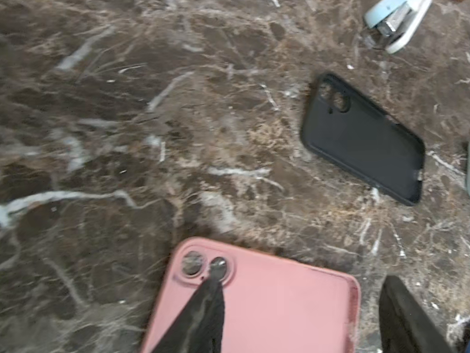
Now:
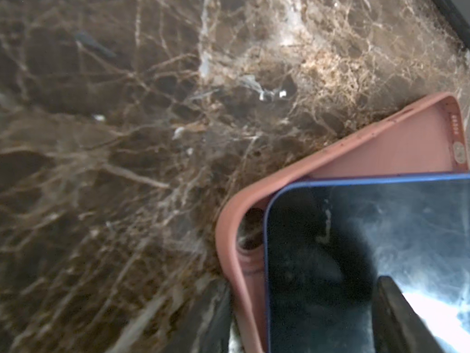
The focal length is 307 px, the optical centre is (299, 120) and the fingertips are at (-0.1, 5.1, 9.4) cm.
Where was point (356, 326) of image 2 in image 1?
out of view
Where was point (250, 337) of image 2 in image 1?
out of view
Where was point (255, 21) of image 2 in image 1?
[203, 225]
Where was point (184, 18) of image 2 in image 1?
[163, 238]
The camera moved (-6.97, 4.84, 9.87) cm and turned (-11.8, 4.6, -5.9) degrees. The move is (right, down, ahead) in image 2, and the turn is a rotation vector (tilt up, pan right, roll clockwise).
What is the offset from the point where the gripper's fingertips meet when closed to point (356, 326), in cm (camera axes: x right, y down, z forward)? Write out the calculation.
Match in image 1: out of view, so can't triangulate
Depth by eye ≈ 9.9 cm
Right of the camera ≈ 1.8 cm
Down from the camera ≈ 6.2 cm
From the fingertips = (right, down, depth) − fingertips = (1.8, 6.2, 9.9) − (-0.1, 5.1, 9.4) = (1.9, 1.1, 0.5) cm
Between the fingers? maybe
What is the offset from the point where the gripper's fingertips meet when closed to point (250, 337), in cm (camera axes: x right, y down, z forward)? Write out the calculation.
Match in image 1: out of view, so can't triangulate
Depth by eye ≈ 9.6 cm
Right of the camera ≈ -1.5 cm
Down from the camera ≈ 6.4 cm
From the fingertips = (right, down, depth) − fingertips = (-1.5, 6.4, 9.6) − (-0.1, 5.1, 9.4) = (-1.4, 1.3, 0.2) cm
Between the fingers? maybe
